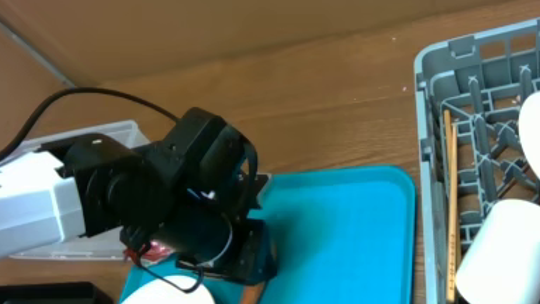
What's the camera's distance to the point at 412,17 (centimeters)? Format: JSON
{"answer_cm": 72.0}
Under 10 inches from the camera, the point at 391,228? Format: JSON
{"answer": false}
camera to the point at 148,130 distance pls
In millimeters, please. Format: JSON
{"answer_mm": 895}
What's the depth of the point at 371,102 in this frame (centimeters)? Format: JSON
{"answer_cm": 66.6}
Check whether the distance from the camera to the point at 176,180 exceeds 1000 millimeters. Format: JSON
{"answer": false}
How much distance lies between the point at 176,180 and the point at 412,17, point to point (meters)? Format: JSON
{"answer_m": 0.502}
